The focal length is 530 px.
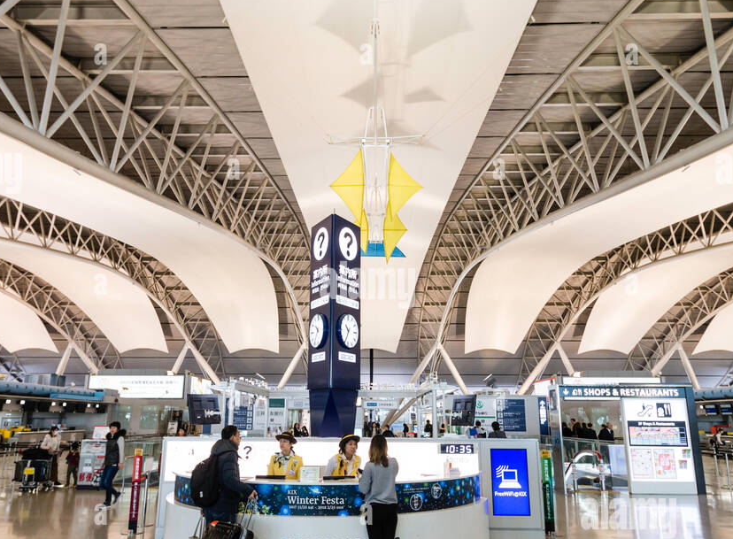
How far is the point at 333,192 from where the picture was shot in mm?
17241

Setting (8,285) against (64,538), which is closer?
(64,538)

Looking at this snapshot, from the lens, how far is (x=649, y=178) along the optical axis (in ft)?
44.6

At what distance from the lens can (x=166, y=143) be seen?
1781 cm

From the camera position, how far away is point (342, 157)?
14.5 m

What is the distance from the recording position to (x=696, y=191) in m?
15.6

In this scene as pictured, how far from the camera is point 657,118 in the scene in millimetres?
16415

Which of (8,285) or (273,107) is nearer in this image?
(273,107)

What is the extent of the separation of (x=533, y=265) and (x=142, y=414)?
2343 centimetres

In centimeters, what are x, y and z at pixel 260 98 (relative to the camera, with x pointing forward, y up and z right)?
(1167, 353, -222)

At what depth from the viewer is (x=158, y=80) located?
1429 cm

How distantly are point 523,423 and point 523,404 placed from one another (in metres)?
0.61

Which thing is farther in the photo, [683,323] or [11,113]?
[683,323]

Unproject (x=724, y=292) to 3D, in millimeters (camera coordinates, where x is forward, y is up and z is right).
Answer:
(36182, -1684, 24282)

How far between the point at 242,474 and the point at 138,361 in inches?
1692

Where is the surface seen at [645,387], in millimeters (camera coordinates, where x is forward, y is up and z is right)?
(14279, -3247, 7621)

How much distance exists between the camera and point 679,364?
46.0 meters

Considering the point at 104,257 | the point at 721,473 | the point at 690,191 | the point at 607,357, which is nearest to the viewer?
the point at 690,191

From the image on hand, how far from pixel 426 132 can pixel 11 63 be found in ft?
32.0

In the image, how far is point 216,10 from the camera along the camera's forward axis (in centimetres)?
1074

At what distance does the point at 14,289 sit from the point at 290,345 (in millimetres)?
20124

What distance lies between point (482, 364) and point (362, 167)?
3748 cm

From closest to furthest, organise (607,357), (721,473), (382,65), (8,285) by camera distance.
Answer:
(382,65) → (721,473) → (8,285) → (607,357)
